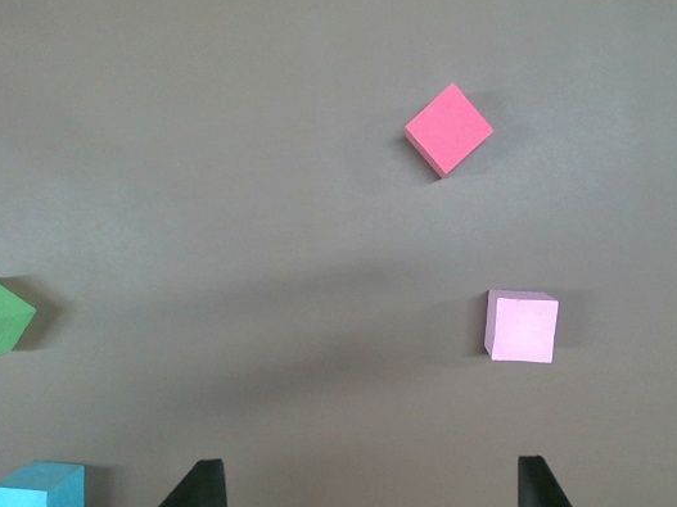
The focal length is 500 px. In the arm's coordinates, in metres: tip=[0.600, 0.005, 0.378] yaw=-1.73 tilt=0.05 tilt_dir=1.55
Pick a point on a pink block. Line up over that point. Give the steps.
Pink block: at (450, 127)
Where the gripper would land: (411, 294)
Gap right in the picture: about 0.039 m
Gap up in the picture: about 0.165 m
Picture right, in the arm's axes = (cos(yaw), sin(yaw)) = (cos(-1.73), sin(-1.73)) = (-0.159, -0.987)
Picture up, in the arm's axes = (-sin(yaw), cos(yaw)) = (0.987, -0.159)
Move = gap right * picture right + gap up * picture up = 0.039 * (-0.159, -0.987) + 0.165 * (0.987, -0.159) = (0.157, -0.065) m
Goal = tip + move = (0.600, 0.005) + (0.157, -0.065) = (0.757, -0.060) m
Distance to move = sqrt(0.157^2 + (-0.065)^2) = 0.170 m
Lined up to begin with (within 0.02 m)? 0.170 >= 0.02, so no
